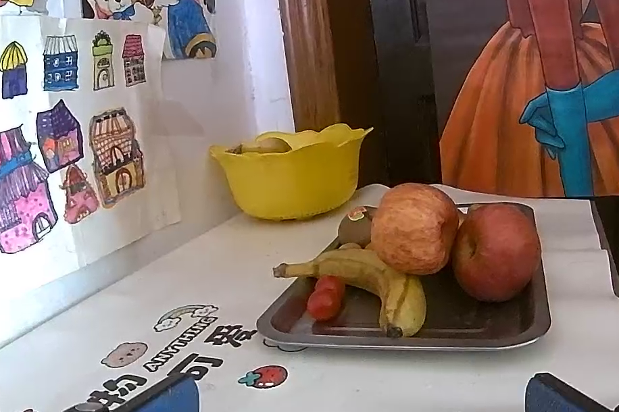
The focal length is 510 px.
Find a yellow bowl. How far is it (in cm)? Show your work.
Location: (295, 182)
Endpoints: (228, 182), (358, 167)
Size in the image = √((358 − 228)² + (182 − 167)²) = 131 px
Actual size ≈ 16.8 cm
Depth = focal length × actual size / size in the image = 510 × 16.8 / 131 = 65.4 cm
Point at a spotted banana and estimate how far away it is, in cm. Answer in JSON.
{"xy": [383, 284], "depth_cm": 37.6}
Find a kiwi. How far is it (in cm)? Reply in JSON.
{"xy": [356, 227], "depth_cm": 48.5}
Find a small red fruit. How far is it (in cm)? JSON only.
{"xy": [326, 296], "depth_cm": 38.8}
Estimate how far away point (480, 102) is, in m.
0.911
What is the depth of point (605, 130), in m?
0.884
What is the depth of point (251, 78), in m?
0.766
